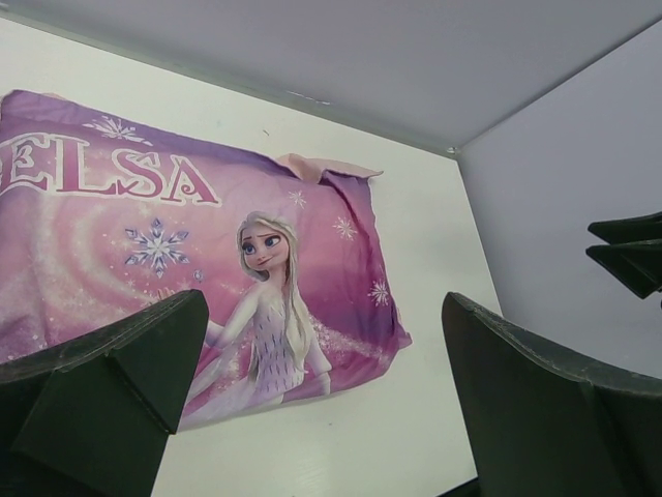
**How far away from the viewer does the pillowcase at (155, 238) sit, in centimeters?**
Close to 42.3 centimeters.

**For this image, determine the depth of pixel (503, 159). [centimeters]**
I'd say 100.7 centimeters.

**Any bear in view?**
no

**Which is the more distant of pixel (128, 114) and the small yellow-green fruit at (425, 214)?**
I can't tell, because I don't see any small yellow-green fruit.

